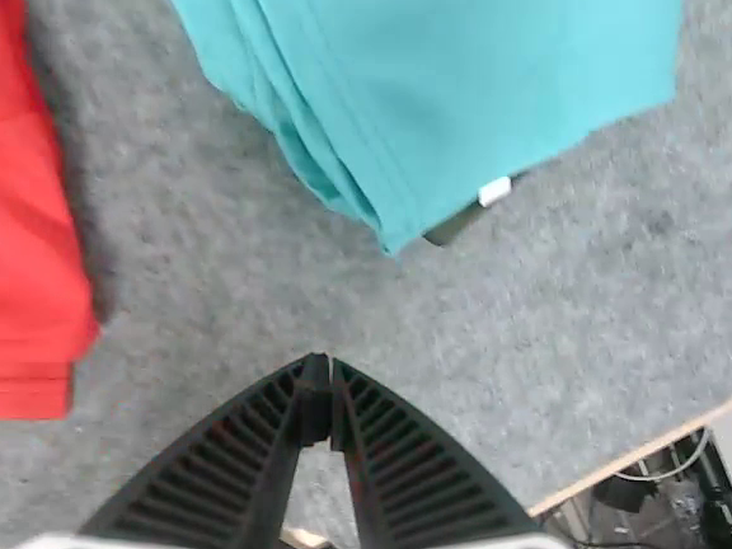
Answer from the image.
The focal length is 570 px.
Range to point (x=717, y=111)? Maybe 28.0 centimetres.
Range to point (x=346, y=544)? Maybe 27.7 centimetres.
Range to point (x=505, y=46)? Maybe 21.8 centimetres.
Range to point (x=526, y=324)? Maybe 27.8 centimetres.
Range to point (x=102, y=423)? Maybe 25.2 centimetres.
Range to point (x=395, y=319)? Maybe 26.7 centimetres.
